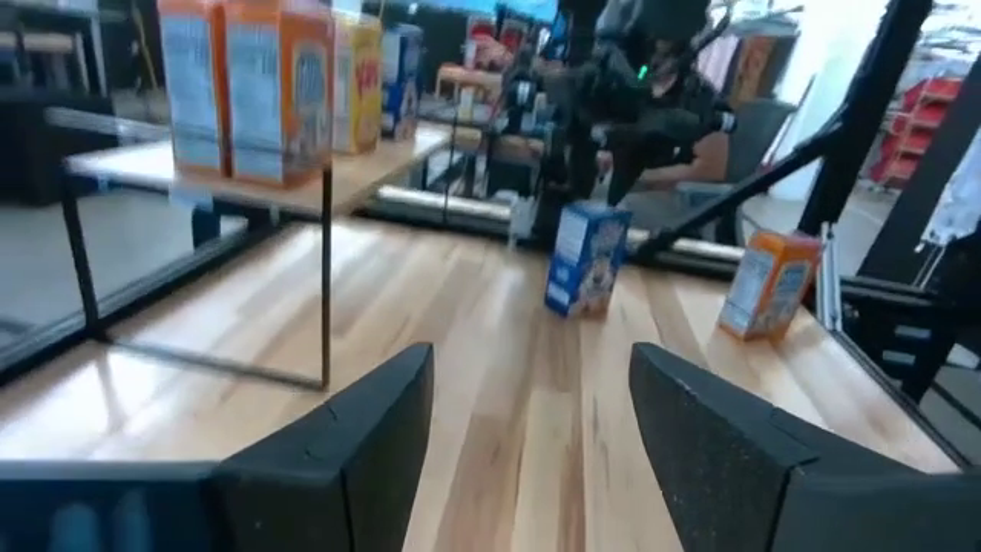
> If a pan meant to centre the orange box at (774, 275) went the right way but far too far, which edge of the view would the orange box at (774, 275) drift toward, left or right?
left
> To drop the orange box at (774, 275) out of the shot soonest, which way should the camera pan, right or left?
left
